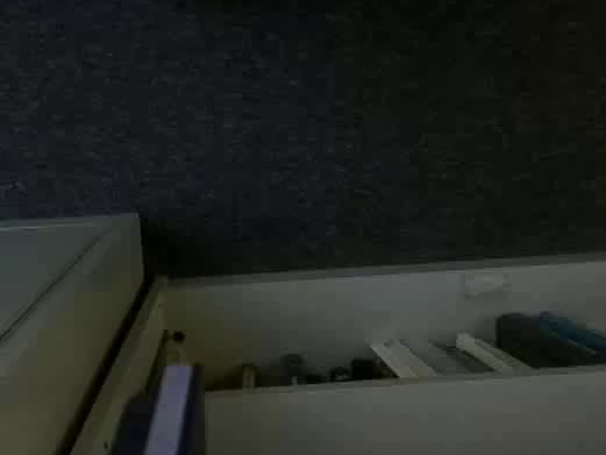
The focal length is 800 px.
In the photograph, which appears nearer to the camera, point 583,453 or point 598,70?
point 583,453

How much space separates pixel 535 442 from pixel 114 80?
779 millimetres

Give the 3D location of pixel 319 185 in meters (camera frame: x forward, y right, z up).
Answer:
(1.252, 0.025, 0.063)

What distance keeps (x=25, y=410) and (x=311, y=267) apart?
74.5 cm

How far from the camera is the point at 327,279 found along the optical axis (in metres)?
1.198

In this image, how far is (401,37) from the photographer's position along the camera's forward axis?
122.4 centimetres

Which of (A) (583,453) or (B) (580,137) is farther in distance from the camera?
(B) (580,137)

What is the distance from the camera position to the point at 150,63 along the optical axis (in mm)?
1200

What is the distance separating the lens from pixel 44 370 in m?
0.625

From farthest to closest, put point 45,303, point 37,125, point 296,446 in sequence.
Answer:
point 37,125
point 296,446
point 45,303

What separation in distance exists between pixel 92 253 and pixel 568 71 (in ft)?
2.525

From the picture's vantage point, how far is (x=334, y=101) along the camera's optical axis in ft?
4.042

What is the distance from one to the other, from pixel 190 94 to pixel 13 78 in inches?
10.30

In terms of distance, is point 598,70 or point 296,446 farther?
point 598,70

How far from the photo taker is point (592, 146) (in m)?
1.276

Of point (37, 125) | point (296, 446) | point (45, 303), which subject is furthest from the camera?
point (37, 125)

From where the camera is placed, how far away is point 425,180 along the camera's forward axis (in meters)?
1.264

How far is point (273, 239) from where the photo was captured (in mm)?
1260

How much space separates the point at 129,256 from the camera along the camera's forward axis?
1.127 meters

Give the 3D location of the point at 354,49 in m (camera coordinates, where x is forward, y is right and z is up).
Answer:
(1.221, 0.075, 0.263)

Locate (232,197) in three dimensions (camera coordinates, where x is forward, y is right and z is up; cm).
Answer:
(124.3, -11.1, 4.6)

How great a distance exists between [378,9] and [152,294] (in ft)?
1.755

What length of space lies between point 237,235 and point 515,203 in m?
0.442
